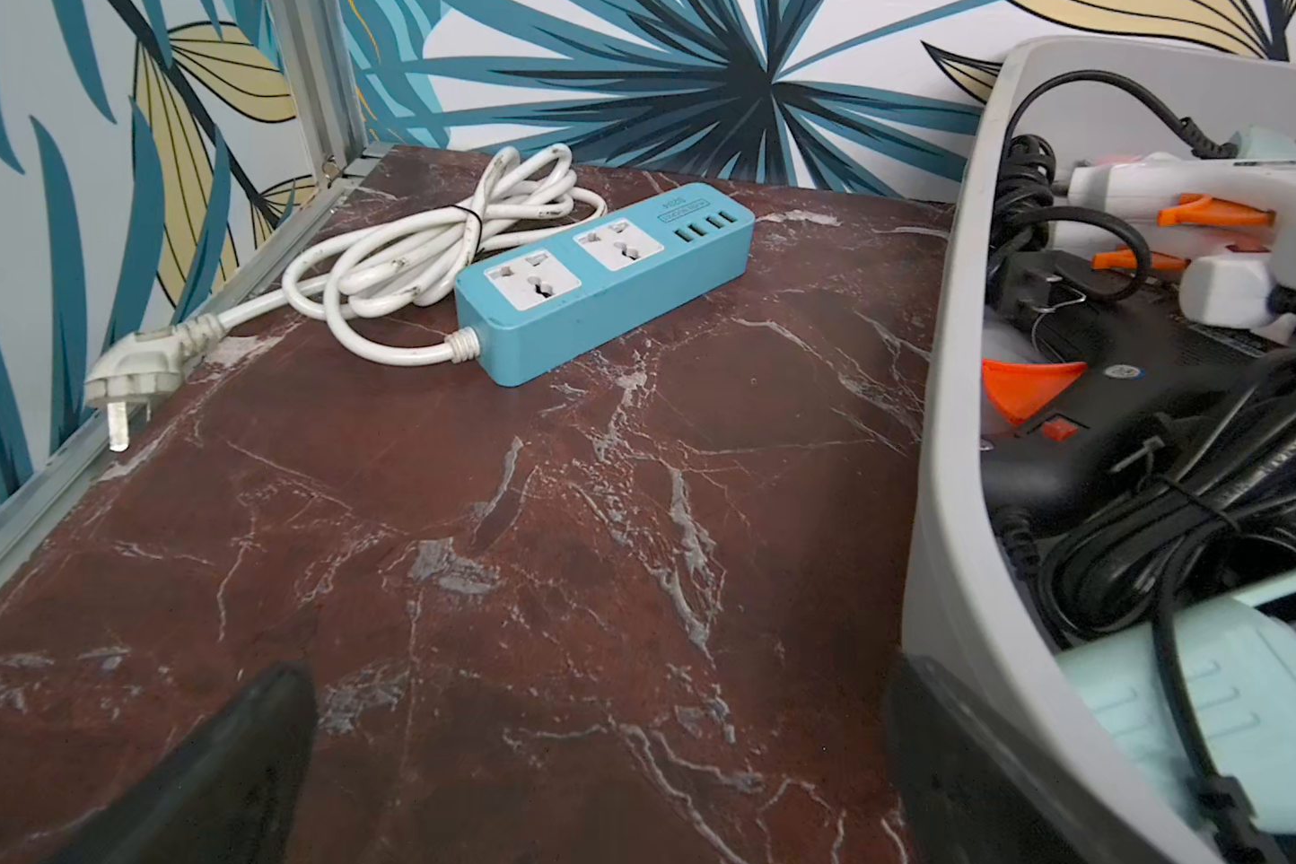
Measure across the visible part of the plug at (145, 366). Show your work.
True span ≈ 3.0 cm
Endpoints: (117, 342), (173, 391)
Span in the image = √((173 - 117)² + (391 - 342)²) = 74 px
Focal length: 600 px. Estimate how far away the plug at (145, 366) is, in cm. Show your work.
Depth = focal length × true span / span in the image = 600 × 3.0 / 74 = 24.3 cm
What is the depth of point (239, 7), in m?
0.378
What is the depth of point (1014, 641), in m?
0.102
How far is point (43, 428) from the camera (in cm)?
28.4
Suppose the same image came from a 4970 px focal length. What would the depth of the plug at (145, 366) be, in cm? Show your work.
Depth = focal length × true span / span in the image = 4970 × 3.0 / 74 = 201.5 cm
